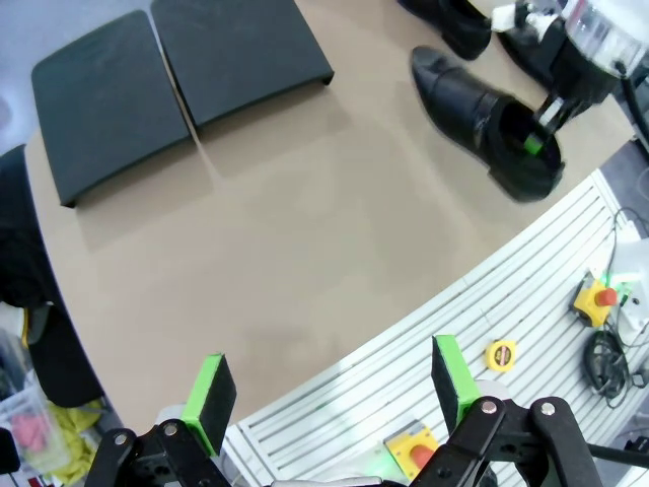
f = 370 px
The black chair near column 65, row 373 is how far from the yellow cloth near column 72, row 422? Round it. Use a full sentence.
The straight-line distance between the yellow cloth near column 72, row 422 and the black chair near column 65, row 373 is 42 centimeters.
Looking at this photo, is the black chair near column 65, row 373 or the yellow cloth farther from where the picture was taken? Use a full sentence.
From the camera's viewpoint, the farther of the black chair near column 65, row 373 and the yellow cloth is the yellow cloth.
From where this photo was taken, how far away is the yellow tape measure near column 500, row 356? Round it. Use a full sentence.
The distance from the camera to the yellow tape measure near column 500, row 356 comes out to 62 centimeters.
